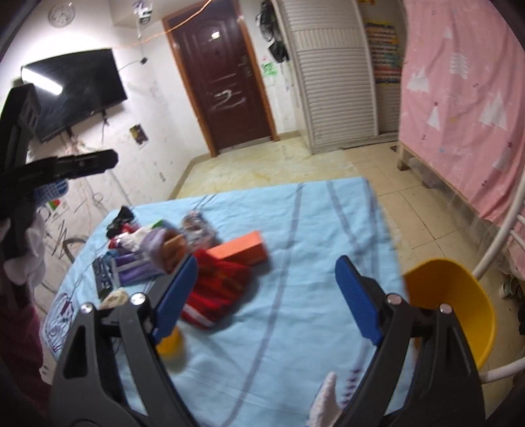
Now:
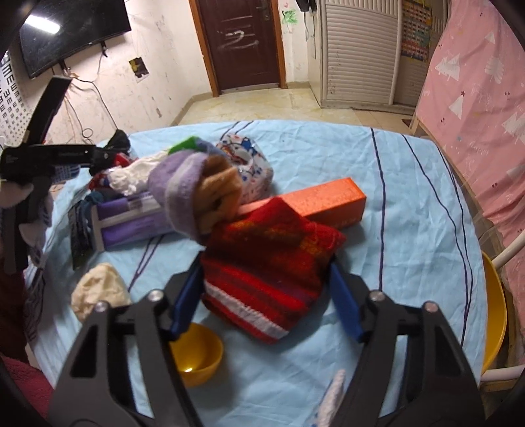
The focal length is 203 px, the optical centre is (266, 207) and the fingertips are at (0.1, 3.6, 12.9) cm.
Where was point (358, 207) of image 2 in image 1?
[259, 249]
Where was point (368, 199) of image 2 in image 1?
[278, 242]
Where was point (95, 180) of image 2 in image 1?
[112, 242]
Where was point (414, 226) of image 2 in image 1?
[315, 255]
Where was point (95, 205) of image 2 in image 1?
[114, 257]
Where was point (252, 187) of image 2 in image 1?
[203, 243]
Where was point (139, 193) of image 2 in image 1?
[140, 250]
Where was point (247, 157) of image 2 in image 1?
[201, 225]
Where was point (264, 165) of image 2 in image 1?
[211, 229]
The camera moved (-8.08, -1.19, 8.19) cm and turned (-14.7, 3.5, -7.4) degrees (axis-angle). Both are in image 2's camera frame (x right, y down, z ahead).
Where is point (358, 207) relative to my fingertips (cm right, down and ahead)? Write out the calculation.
Same point in image 1: (259, 249)
Lens distortion: small
With the camera's turn undone = (259, 249) rotated by (14.7, -3.5, 7.4) degrees = (245, 194)
Disparity in x = 245 - 358 = -113 px
Pixels from centre = 245 - 266 = -21 px
Depth = (focal length · move right - pixels from centre · move ahead) / disparity = (203 · (-8.08) - (-21) · 8.19) / (-113) = (-1640.24 - (-171.99)) / (-113) = -1468.25 / (-113) = 13.0 cm
Right of the camera ≈ 6.4 cm
Down from the camera ≈ 0.0 cm
From the fingertips = (right, down, depth) - fingertips = (6.4, 0.0, 13.0) - (0.1, 3.6, 12.9) = (6.3, -3.6, 0.1) cm
Would closing now pinch that exact spot? no
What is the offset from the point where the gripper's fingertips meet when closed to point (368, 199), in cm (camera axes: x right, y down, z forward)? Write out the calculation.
Same point in image 1: (278, 242)
Lens distortion: too large to triangulate
Depth by eye ≈ 14.4 cm
Right of the camera ≈ 8.0 cm
Down from the camera ≈ -0.6 cm
From the fingertips = (right, down, depth) - fingertips = (8.0, -0.6, 14.4) - (0.1, 3.6, 12.9) = (7.9, -4.2, 1.5) cm
Would closing now pinch that exact spot? no
